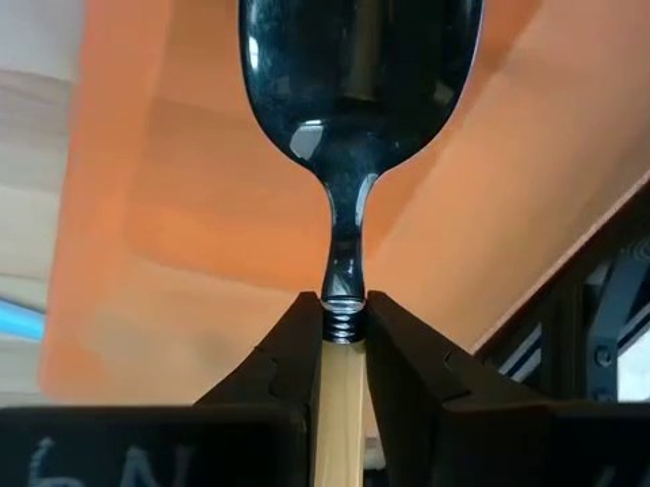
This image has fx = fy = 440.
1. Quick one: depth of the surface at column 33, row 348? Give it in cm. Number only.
21.2
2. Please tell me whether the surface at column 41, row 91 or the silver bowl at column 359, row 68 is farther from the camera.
surface at column 41, row 91
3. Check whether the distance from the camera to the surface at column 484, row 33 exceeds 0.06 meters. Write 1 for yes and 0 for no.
1
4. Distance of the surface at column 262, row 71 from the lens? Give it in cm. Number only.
8.4
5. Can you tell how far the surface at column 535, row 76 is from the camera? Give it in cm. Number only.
15.7
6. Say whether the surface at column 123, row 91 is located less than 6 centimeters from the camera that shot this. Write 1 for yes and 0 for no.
0
